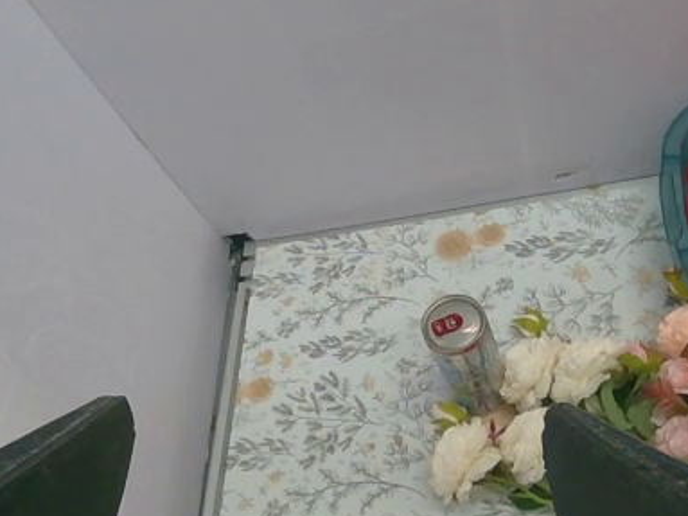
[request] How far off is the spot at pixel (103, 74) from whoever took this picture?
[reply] The range from the camera to the spot at pixel (103, 74) is 68.0 cm.
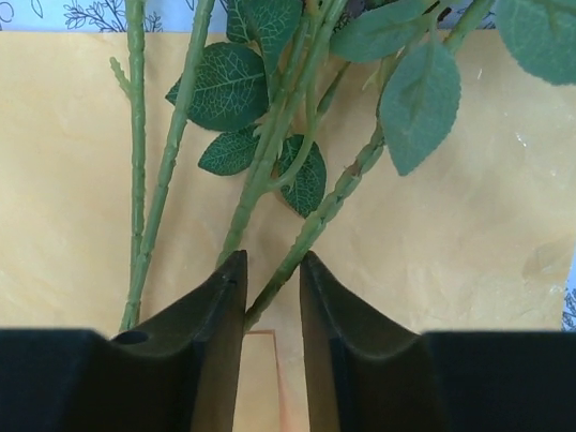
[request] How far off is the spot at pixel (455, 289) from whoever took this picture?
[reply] The range from the camera to the spot at pixel (455, 289) is 16.7 cm.
